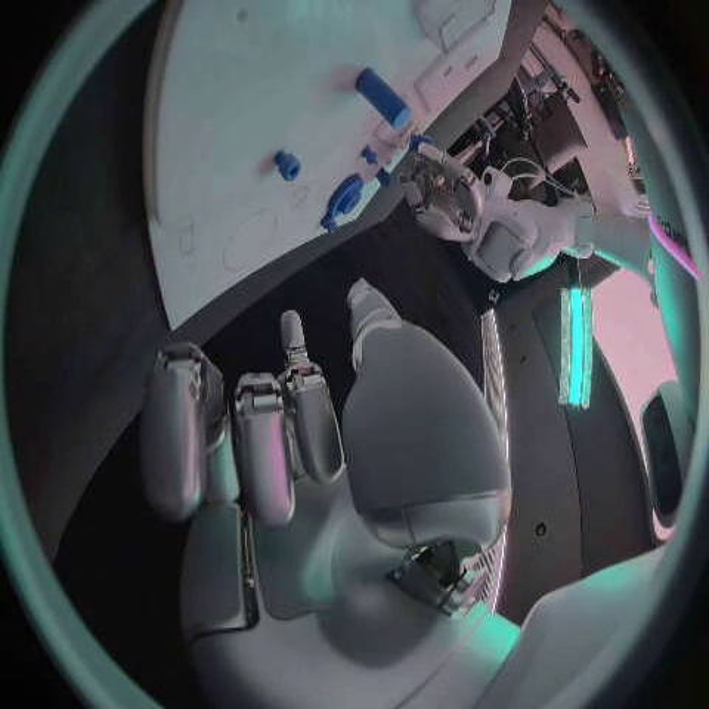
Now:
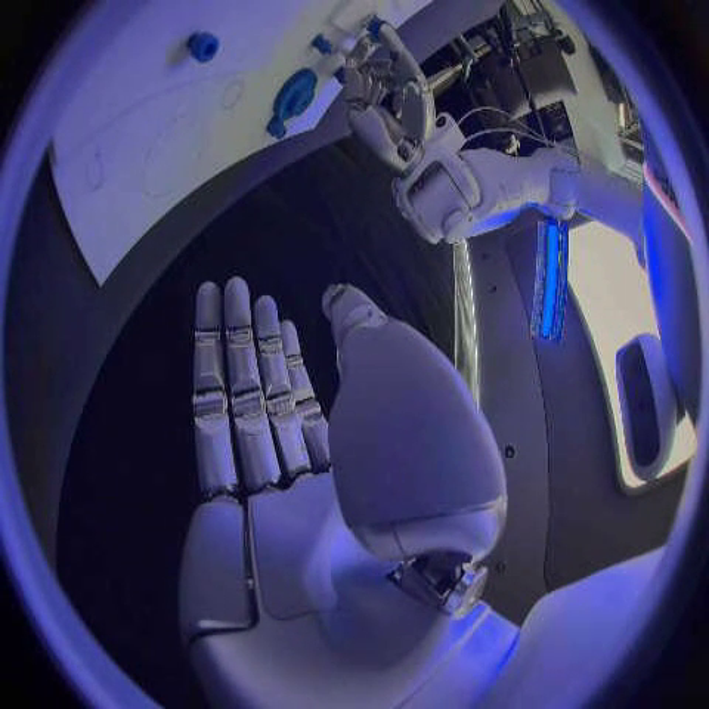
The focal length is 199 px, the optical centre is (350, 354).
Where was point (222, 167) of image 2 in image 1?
[284, 252]
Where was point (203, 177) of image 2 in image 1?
[269, 259]
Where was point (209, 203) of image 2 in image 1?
[268, 278]
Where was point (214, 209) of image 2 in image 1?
[271, 283]
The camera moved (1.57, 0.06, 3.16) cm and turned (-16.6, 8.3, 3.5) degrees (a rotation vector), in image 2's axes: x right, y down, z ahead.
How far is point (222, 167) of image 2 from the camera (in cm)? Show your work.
Same point in image 1: (284, 252)
Lens distortion: too large to triangulate
Depth ≈ 15.9 cm
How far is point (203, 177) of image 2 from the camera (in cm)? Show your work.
Same point in image 1: (269, 259)
Lens distortion: too large to triangulate
Depth ≈ 14.1 cm
